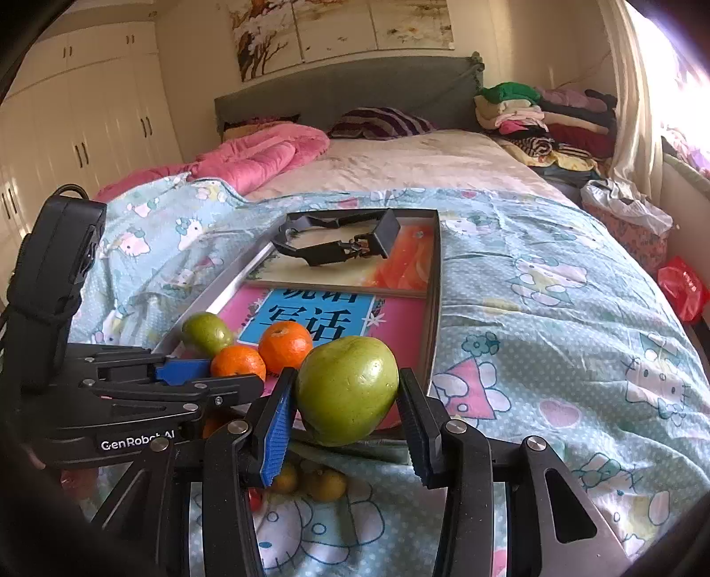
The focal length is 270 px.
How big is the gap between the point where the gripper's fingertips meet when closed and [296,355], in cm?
7.0

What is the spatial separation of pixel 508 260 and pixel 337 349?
261 millimetres

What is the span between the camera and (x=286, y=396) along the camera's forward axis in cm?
9.9

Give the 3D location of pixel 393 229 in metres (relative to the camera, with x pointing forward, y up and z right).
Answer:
(0.318, 0.090, 0.052)

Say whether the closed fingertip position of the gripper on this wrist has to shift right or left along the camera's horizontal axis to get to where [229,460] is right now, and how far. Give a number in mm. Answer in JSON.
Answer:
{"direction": "left", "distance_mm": 36}

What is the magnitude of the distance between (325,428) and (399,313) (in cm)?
15.6

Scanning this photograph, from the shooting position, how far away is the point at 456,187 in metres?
0.516

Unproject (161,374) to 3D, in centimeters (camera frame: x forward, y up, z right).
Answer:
(14.6, -4.6, -12.5)

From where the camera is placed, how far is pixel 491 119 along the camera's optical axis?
123.8 cm

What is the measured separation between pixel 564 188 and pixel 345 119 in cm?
134.1

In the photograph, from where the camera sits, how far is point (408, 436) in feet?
0.297

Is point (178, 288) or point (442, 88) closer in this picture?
point (178, 288)

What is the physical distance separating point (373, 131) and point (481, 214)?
1.220 m

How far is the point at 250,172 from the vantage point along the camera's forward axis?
0.679 metres

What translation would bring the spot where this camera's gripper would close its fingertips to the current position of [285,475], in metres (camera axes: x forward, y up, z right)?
(0.013, -0.069, -0.041)

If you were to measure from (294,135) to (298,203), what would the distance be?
38.30 inches

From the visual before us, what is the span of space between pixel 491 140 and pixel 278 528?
5.125 feet

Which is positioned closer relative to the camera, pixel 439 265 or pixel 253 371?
pixel 253 371

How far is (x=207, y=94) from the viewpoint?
1767 millimetres

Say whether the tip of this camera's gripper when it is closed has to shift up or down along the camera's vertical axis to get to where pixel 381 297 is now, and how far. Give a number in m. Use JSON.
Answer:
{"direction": "up", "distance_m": 0.043}

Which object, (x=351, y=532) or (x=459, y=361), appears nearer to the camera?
(x=351, y=532)

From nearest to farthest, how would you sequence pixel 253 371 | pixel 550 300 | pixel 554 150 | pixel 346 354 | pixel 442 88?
pixel 346 354 → pixel 253 371 → pixel 550 300 → pixel 554 150 → pixel 442 88

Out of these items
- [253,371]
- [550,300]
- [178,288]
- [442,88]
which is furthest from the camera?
[442,88]

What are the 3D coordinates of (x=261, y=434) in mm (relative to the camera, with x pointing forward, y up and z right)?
(76, -41, -28)

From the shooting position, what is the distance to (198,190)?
1.740 feet

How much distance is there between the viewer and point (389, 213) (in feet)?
1.080

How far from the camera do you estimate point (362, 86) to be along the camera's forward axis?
150.5cm
